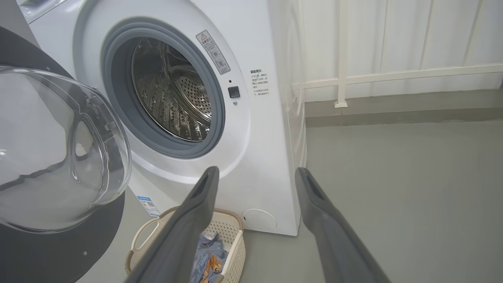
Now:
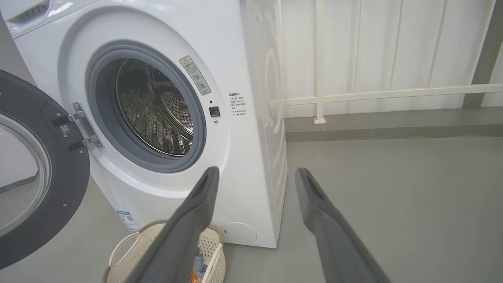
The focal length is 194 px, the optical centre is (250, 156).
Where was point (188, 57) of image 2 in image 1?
[205, 32]
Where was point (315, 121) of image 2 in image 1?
[336, 104]
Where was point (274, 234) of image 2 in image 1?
[295, 221]
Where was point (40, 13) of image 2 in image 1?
out of view
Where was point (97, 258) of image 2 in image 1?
[121, 241]
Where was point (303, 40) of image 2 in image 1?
[325, 16]
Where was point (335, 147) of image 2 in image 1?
[357, 132]
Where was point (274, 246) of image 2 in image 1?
[295, 233]
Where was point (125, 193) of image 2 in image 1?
[144, 179]
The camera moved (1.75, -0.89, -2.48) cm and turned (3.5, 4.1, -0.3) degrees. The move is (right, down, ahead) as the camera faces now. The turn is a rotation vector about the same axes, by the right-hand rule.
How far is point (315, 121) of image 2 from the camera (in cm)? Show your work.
In image 1: (336, 104)
Lens distortion: small
Without the rotation = (336, 104) rotated by (-3.5, -4.1, 0.3) degrees = (319, 118)
Shift in x = 319 − 315 = 4 px, too small to triangulate
Estimated depth ≈ 124.4 cm
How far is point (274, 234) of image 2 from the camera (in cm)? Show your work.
In image 1: (295, 221)
Lens distortion: small
Without the rotation = (295, 221) rotated by (-3.5, -4.1, 0.3) degrees = (281, 234)
Shift in x = 281 − 274 = 7 px, too small to triangulate
Estimated depth ≈ 57.3 cm
